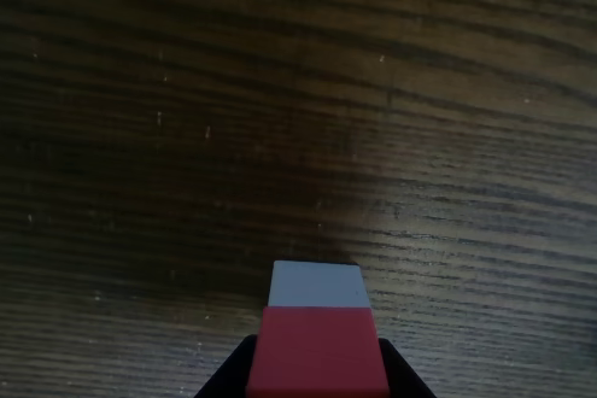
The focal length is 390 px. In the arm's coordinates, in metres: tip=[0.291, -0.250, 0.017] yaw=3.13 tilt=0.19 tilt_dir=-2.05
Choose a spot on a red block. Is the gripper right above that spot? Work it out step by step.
Red block: at (320, 350)
Where the gripper would land: (308, 305)
Offset right in the image ~ 0.001 m
Offset up in the image ~ 0.013 m (as if seen from straight overhead; perspective puts the point's pixel below the landing spot)
Image right, in the arm's axes = (cos(yaw), sin(yaw)) = (cos(3.13), sin(3.13)) = (-1.000, 0.012)
Image up, in the arm's axes = (-sin(yaw), cos(yaw)) = (-0.012, -1.000)
Move = offset right * image right + offset up * image up = 0.001 * (-1.000, 0.012) + 0.013 * (-0.012, -1.000) = (-0.001, -0.013) m
New position = tip + move = (0.291, -0.250) + (-0.001, -0.013) = (0.290, -0.263) m
Distance to move = sqrt((-0.001)**2 + (-0.013)**2) = 0.013 m
Lined up (within 0.02 m)? 0.013 < 0.02, so yes
